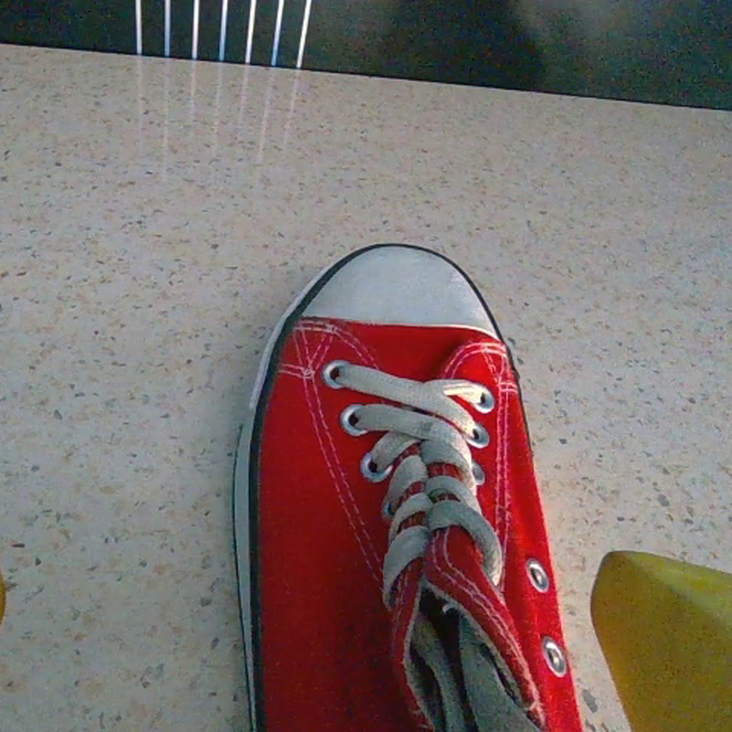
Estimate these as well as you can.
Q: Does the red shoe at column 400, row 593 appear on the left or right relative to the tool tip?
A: right
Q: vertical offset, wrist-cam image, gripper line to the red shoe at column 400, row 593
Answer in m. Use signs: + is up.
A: -0.021
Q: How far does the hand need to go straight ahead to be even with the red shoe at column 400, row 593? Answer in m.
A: 0.017
